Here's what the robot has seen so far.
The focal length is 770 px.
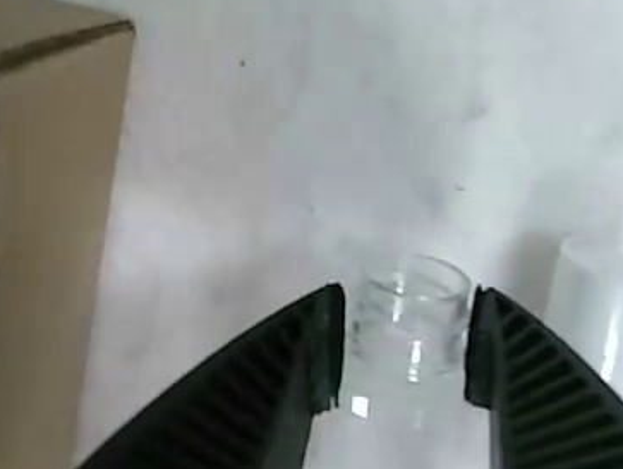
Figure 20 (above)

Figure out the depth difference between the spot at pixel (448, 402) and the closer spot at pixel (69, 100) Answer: Roughly 1.8 inches
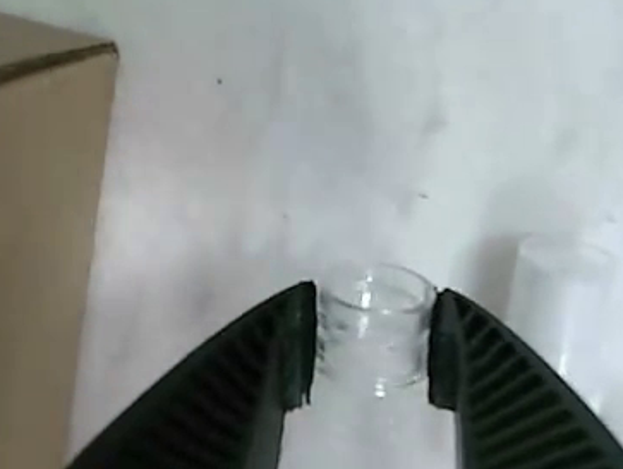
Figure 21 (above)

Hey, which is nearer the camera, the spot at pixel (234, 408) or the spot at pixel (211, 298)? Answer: The spot at pixel (234, 408)
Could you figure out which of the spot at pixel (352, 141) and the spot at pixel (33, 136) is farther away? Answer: The spot at pixel (352, 141)
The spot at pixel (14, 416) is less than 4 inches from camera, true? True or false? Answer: False
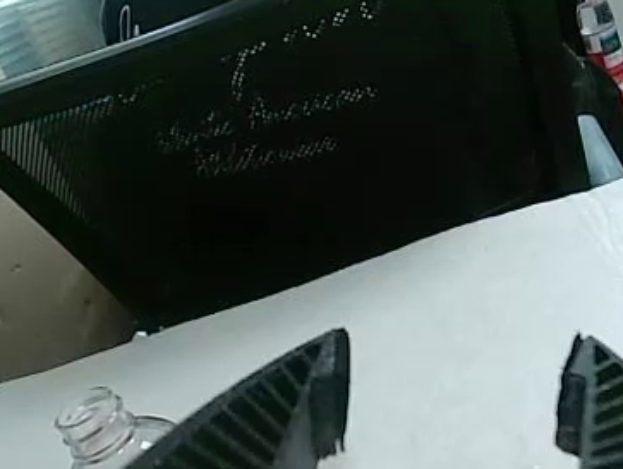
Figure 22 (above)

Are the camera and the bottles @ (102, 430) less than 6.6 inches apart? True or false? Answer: False
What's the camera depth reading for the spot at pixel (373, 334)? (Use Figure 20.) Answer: Roughly 5.8 inches
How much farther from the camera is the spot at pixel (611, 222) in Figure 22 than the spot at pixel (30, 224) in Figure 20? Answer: 12.5 inches
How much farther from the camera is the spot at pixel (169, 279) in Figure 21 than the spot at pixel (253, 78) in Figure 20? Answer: 0.9 inches
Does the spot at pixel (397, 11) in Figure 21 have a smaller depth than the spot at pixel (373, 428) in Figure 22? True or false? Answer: True
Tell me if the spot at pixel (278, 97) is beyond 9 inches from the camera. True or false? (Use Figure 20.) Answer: False
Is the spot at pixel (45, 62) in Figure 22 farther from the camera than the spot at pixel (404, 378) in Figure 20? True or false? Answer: True
